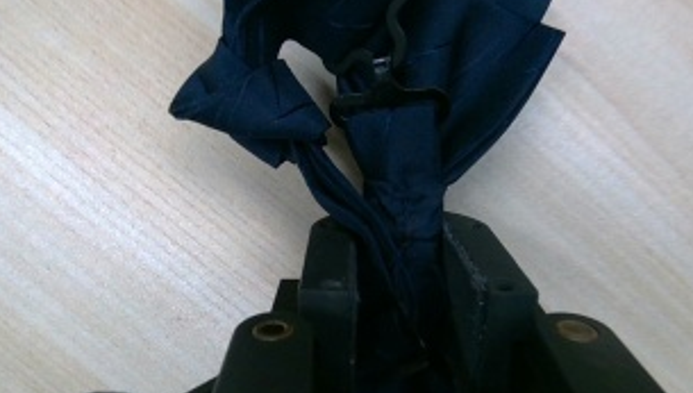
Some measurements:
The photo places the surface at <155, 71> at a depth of 12 cm.
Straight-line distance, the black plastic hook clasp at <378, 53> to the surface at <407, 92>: 1 cm.
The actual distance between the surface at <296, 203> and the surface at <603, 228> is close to 8 cm.
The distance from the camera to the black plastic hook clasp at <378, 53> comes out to 9 cm.
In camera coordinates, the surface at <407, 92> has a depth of 9 cm.
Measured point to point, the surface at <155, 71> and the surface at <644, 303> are 13 cm apart.
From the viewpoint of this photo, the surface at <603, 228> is 12 cm away.
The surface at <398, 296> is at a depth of 9 cm.
